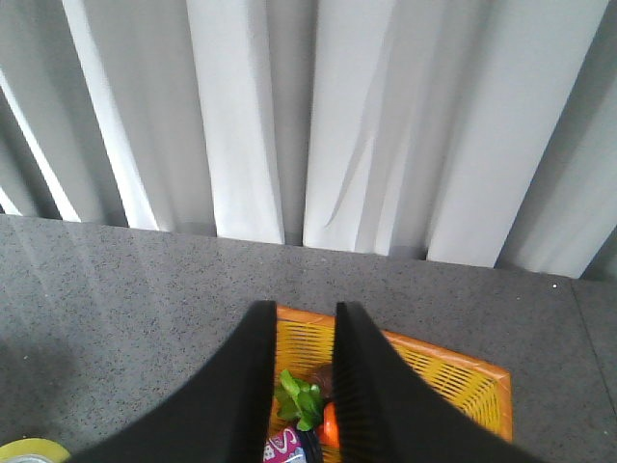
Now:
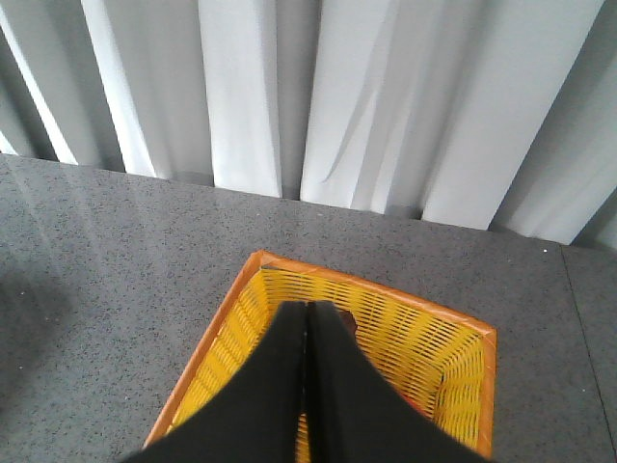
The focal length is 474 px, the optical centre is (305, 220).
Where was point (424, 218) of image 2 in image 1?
[429, 258]
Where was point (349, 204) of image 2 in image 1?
[352, 248]
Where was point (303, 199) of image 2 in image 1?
[306, 244]
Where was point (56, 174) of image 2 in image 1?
[59, 232]
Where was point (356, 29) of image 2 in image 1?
[348, 80]
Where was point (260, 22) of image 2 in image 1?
[255, 79]
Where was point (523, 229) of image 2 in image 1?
[531, 264]
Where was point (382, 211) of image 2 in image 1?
[386, 253]
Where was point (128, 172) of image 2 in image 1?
[131, 226]
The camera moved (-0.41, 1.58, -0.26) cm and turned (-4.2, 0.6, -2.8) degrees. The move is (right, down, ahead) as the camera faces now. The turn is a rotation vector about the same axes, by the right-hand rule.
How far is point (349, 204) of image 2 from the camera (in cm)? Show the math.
Match in image 1: (352, 248)
Lens distortion: small
With the camera's turn undone = (352, 248) rotated by (4.2, -0.6, 2.8) degrees = (346, 215)
Disparity in y = 215 - 204 = 11 px
Pixels from centre = 215 - 220 = -5 px
Depth = (focal length * move down - pixels from centre * move ahead) / disparity = (474 * 1.58 - (-5) * (-0.26)) / 11 = (748.92 - 1.3) / 11 = 747.62 / 11 = 68.0 cm
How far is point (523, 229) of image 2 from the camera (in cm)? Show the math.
Match in image 1: (531, 264)
Lens distortion: small
With the camera's turn undone = (531, 264) rotated by (4.2, -0.6, 2.8) degrees = (522, 240)
Disparity in y = 240 - 229 = 11 px
Pixels from centre = 240 - 220 = 20 px
Depth = (focal length * move down - pixels from centre * move ahead) / disparity = (474 * 1.58 - 20 * (-0.26)) / 11 = (748.92 - (-5.2)) / 11 = 754.12 / 11 = 68.6 cm
